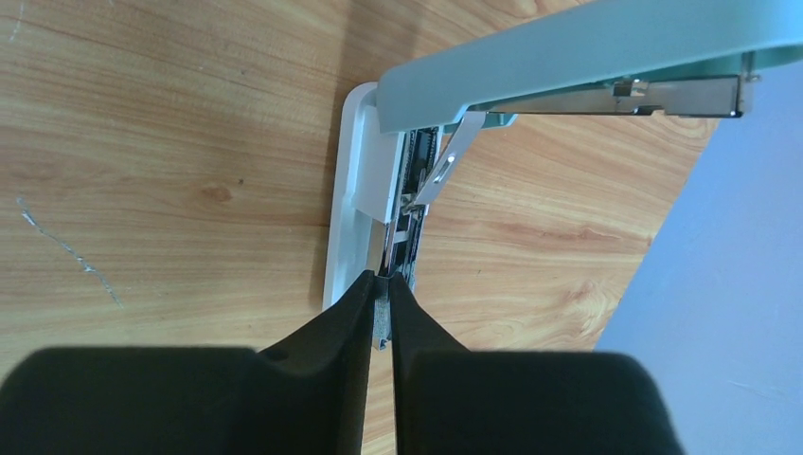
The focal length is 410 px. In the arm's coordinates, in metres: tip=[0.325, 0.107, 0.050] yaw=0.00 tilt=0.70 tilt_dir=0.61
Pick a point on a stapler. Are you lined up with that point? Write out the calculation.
Stapler: pixel (617, 57)
Going straight down, the gripper lands at: (356, 256)
Error right in the image ≈ 0.014 m
Error up in the image ≈ 0.080 m
Image right, in the arm's axes = (cos(yaw), sin(yaw)) = (cos(0.00), sin(0.00)) = (1.000, 0.000)
Image up, in the arm's axes = (-sin(yaw), cos(yaw)) = (0.000, 1.000)
Move = error right · image right + error up · image up = 0.014 · (1.000, 0.000) + 0.080 · (0.000, 1.000) = (0.014, 0.080) m
Goal = tip + move = (0.325, 0.107) + (0.014, 0.080) = (0.339, 0.187) m
Length of the move = √(0.014² + 0.080²) = 0.081 m
Lined up (within 0.02 m)? 0.081 ≥ 0.02, so no
